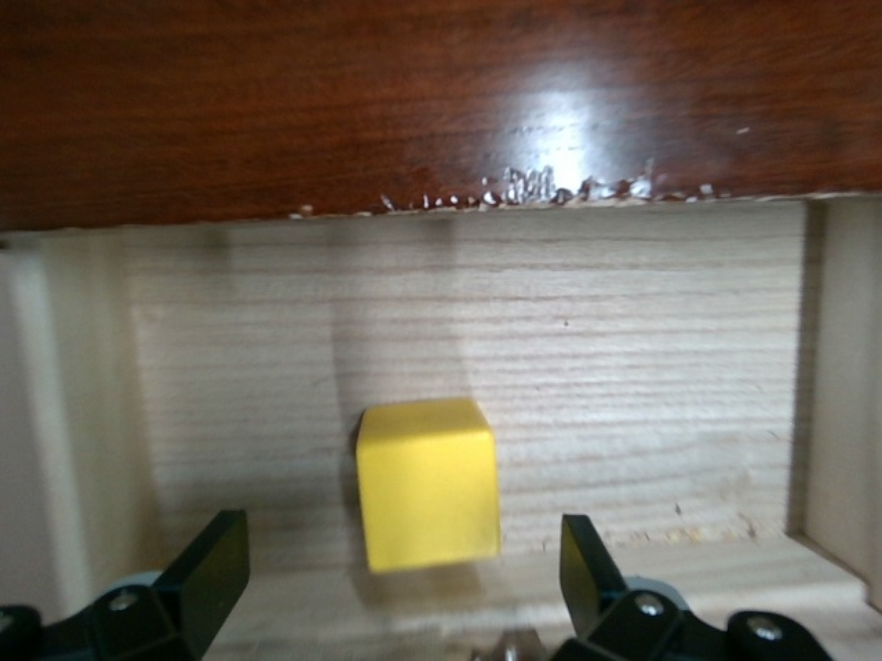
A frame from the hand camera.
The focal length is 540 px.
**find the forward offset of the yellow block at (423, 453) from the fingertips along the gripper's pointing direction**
Close to 2.5 cm.

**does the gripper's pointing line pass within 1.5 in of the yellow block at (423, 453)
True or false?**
true

